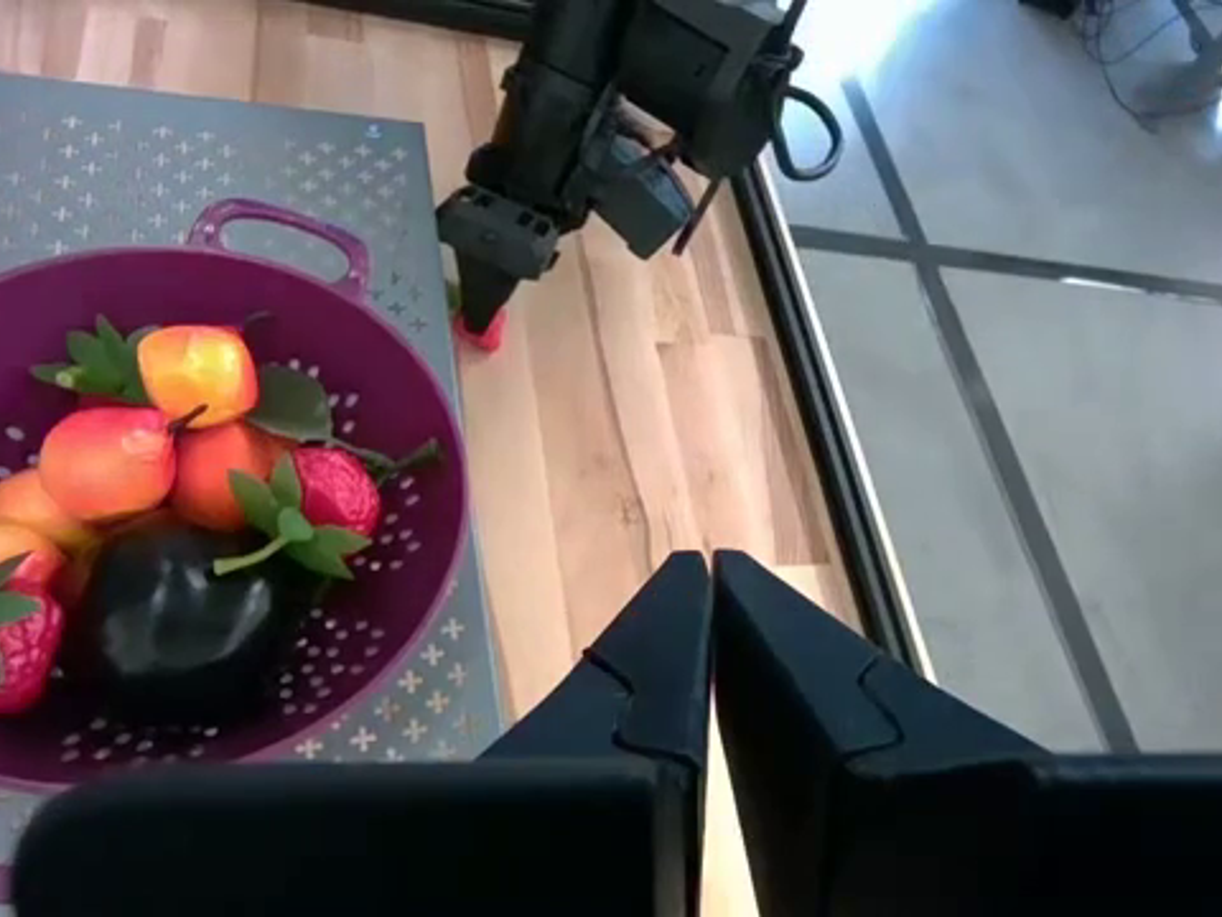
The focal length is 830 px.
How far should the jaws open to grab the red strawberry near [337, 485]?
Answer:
Around 20 mm across.
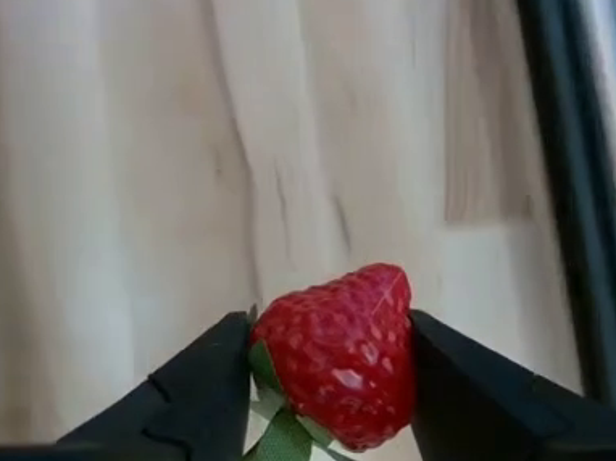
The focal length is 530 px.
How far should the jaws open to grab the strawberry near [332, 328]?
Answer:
Around 25 mm across.
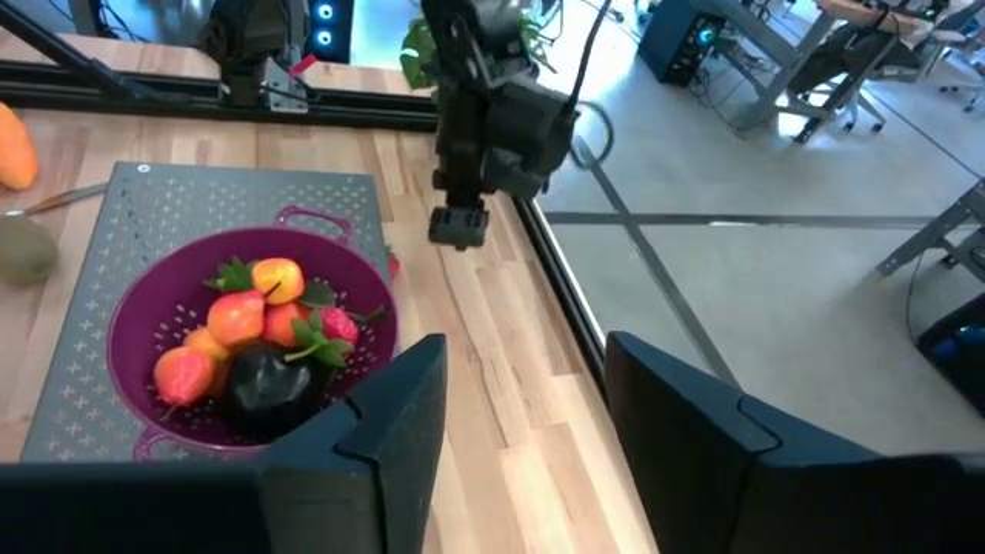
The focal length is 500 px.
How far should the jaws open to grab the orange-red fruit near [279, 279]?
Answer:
Around 29 mm across.
